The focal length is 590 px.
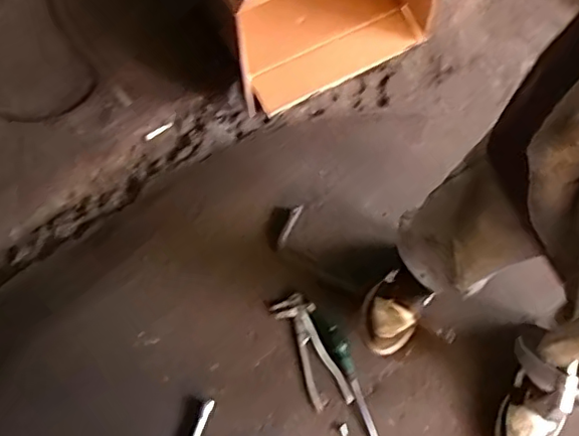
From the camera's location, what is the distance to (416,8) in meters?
1.600

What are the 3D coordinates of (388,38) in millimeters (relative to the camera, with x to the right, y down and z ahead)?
(263, -475, 1595)

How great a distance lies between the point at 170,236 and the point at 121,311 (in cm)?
20.0

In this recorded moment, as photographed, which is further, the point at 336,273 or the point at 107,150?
the point at 107,150

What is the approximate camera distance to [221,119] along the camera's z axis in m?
1.539

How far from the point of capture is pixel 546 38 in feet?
5.016

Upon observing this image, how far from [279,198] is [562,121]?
98.8 cm

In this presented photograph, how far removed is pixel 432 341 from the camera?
1.202 m

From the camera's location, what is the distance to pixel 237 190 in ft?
4.570

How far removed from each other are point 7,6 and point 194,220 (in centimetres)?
87.4

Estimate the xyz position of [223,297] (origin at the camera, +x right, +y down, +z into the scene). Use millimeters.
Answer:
(-142, 171, 1269)

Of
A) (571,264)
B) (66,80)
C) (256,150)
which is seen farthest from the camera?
(66,80)

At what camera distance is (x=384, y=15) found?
160.8 centimetres

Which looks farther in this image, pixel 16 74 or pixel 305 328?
pixel 16 74

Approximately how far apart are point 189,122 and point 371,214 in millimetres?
554

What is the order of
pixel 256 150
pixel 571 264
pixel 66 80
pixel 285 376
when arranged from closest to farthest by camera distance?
1. pixel 571 264
2. pixel 285 376
3. pixel 256 150
4. pixel 66 80

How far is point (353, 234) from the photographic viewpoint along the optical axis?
1.296 metres

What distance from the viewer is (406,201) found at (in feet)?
4.336

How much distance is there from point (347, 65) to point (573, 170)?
1242mm

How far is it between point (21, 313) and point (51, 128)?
0.524m

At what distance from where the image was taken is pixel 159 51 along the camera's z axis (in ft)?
5.445

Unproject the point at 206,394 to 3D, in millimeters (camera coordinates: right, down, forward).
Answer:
(-169, 357, 1194)

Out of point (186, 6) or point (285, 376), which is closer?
point (285, 376)
